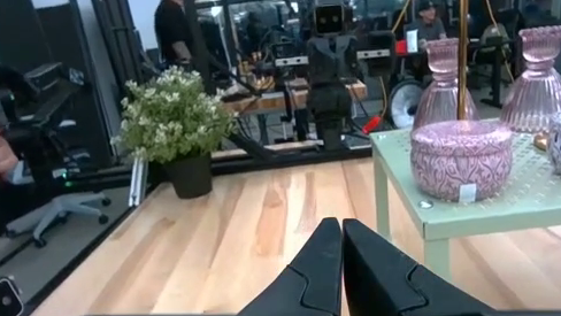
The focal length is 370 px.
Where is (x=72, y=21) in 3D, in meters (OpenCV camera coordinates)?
(-1.640, -1.084, 3.155)

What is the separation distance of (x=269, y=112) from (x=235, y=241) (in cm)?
131.9

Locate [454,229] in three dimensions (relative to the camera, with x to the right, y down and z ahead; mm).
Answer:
(101, 41, 208)

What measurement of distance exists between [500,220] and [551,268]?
0.210 meters

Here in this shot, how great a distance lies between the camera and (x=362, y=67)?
0.575 metres

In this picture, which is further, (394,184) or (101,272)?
(101,272)

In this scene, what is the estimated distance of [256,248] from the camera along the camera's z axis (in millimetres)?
475

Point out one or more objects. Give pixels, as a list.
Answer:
- person [179,22]

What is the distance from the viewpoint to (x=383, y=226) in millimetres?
436

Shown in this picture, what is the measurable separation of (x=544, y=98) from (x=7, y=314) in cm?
56.4

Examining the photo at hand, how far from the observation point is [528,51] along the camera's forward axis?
0.333 m

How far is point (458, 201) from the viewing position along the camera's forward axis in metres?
0.222

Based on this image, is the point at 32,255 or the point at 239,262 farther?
the point at 32,255

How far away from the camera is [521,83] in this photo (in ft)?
1.136

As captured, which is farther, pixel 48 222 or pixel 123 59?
pixel 48 222

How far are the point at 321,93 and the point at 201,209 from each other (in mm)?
310

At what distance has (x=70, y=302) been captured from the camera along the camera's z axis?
42.6cm

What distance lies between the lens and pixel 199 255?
0.482 m
